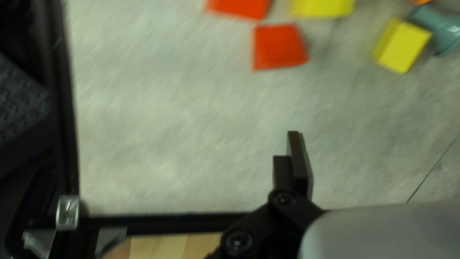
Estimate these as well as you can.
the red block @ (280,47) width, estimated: 4.3 cm
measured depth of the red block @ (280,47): 25.5 cm
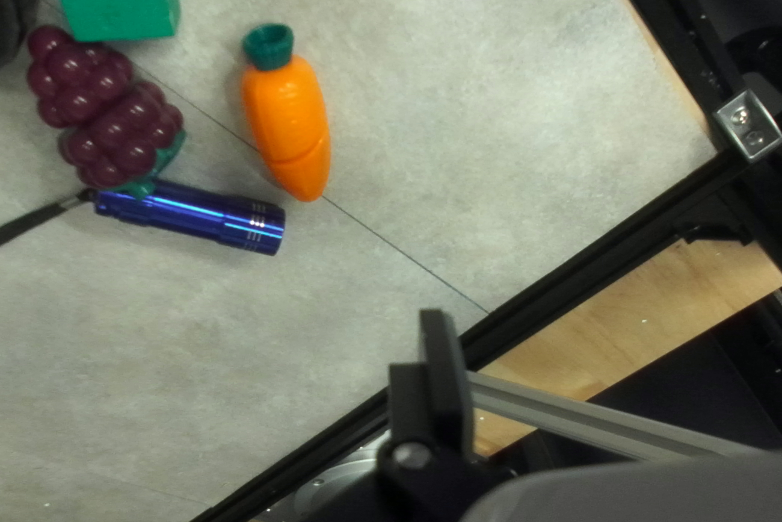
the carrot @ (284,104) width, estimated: 3.3 cm
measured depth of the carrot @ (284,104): 26.6 cm
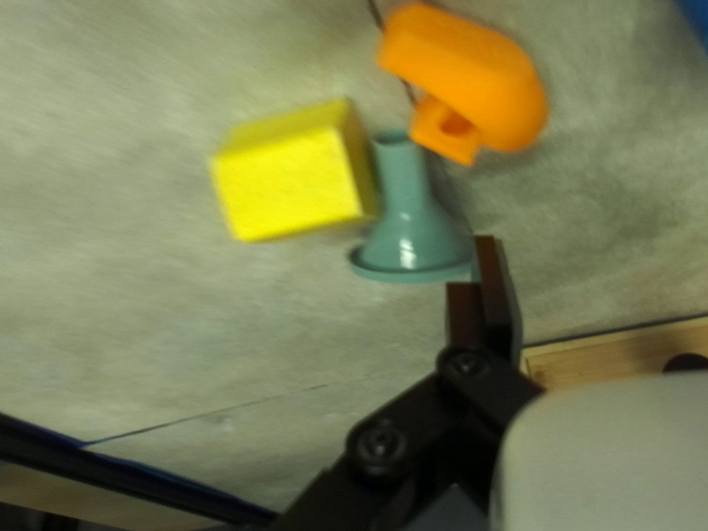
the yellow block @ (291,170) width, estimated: 4.7 cm
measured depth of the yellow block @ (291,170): 16.8 cm
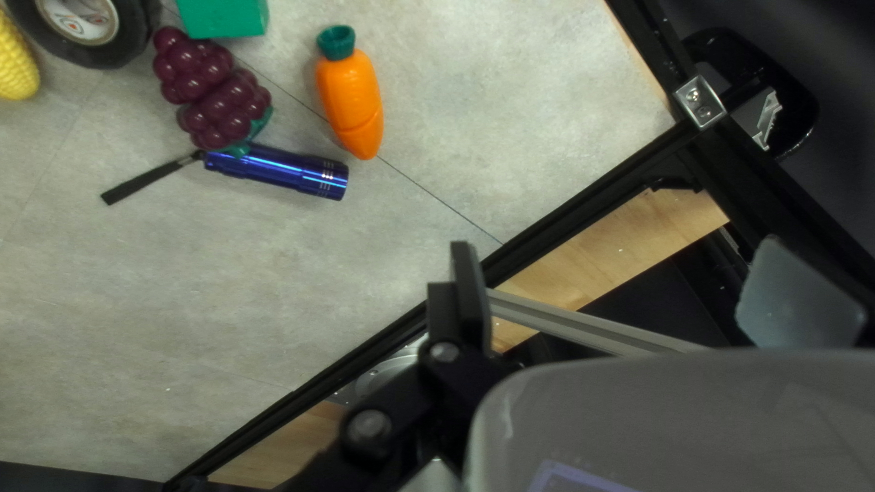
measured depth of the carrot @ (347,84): 26.5 cm
